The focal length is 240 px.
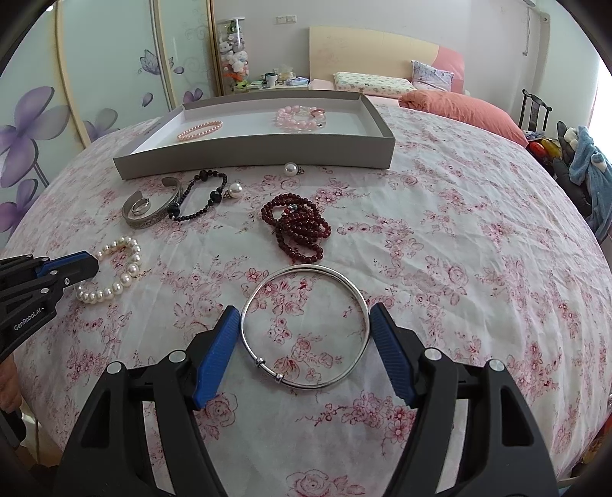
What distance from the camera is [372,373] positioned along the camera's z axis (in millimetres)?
102

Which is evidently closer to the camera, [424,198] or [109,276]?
[109,276]

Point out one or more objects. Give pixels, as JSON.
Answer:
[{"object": "bangle", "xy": [306, 325]}]

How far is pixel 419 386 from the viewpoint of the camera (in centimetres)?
6.1

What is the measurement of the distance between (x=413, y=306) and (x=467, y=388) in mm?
70

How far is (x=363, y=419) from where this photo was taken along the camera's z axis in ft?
0.286

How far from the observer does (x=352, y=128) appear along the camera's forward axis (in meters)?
0.285

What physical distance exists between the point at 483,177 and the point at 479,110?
3.588 ft

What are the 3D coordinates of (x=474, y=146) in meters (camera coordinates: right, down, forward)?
(0.271, -0.163, 0.282)

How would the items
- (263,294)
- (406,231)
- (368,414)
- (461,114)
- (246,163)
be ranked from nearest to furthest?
(368,414)
(263,294)
(406,231)
(246,163)
(461,114)

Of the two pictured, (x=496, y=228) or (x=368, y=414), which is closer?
(x=368, y=414)

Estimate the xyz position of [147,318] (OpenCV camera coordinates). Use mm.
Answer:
(-100, 44, 120)

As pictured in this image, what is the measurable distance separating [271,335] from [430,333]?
0.088 m

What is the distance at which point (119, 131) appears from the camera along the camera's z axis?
0.419 m

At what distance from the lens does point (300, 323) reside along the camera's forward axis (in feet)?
0.399

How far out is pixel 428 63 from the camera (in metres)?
1.422

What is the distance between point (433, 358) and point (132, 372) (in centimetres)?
11.2

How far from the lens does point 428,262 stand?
0.145 m
